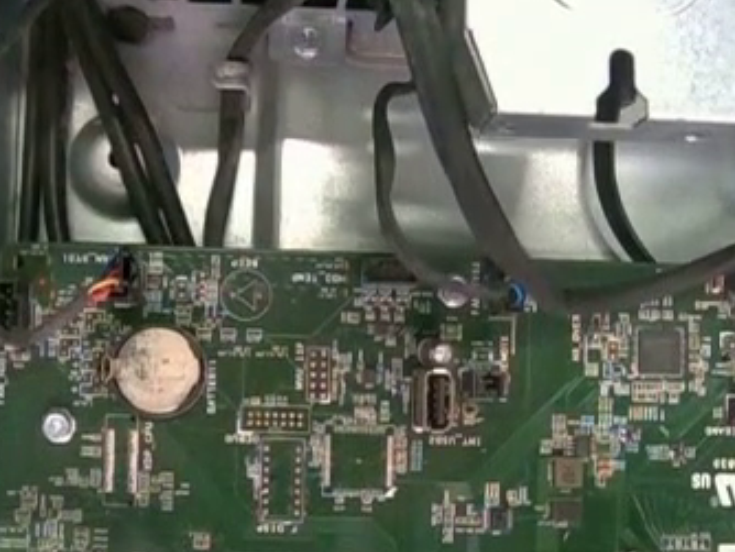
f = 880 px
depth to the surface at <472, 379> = 21.6 centimetres.
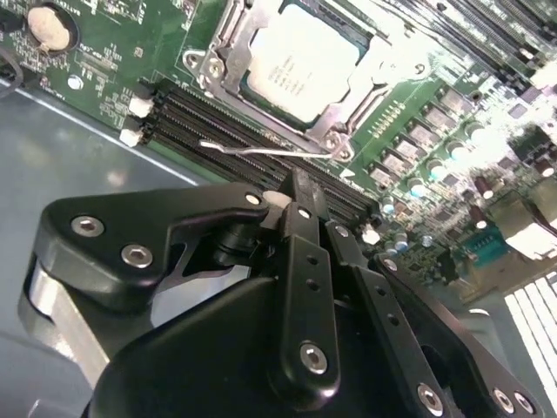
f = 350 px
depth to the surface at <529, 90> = 14.4 centimetres.
